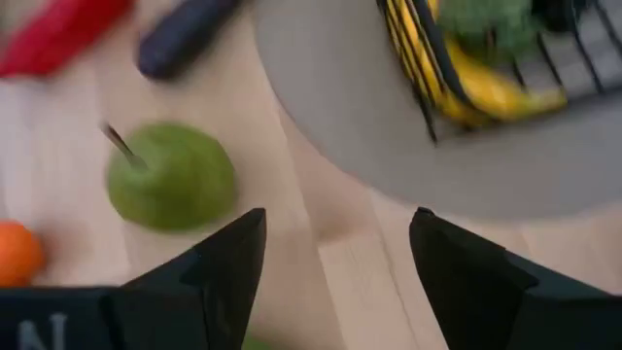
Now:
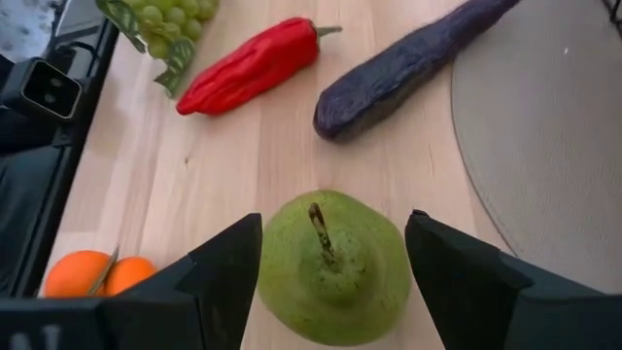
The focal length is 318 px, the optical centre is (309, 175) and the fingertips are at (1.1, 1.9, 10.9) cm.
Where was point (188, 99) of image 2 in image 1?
[7, 64]
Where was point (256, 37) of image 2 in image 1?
out of view
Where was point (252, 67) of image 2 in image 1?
[68, 22]
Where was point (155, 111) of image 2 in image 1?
out of view
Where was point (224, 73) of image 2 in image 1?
[42, 32]
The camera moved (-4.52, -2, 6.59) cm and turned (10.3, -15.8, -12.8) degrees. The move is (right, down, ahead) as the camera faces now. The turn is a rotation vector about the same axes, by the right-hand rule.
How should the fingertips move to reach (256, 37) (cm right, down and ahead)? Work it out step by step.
In image 1: out of view, so can't triangulate
Depth ≈ 24.2 cm
Right of the camera = (x − centre x) × depth ÷ focal length = (256 − 309) × 24.2 ÷ 318 = -4.0 cm
Down from the camera = (y − centre y) × depth ÷ focal length = (37 − 175) × 24.2 ÷ 318 = -10.5 cm
Offset = (right, down, depth) − fingertips = (-4.0, -10.5, 24.2) − (1.1, 1.9, 10.9) = (-5.1, -12.4, 13.3) cm
Between the fingers? no
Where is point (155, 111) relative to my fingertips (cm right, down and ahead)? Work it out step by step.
In image 1: out of view, so can't triangulate
Depth ≈ 29.3 cm
Right of the camera ≈ -14.3 cm
Down from the camera ≈ -6.0 cm
Offset = (right, down, depth) − fingertips = (-14.3, -6.0, 29.3) − (1.1, 1.9, 10.9) = (-15.4, -7.9, 18.4) cm
Between the fingers? no
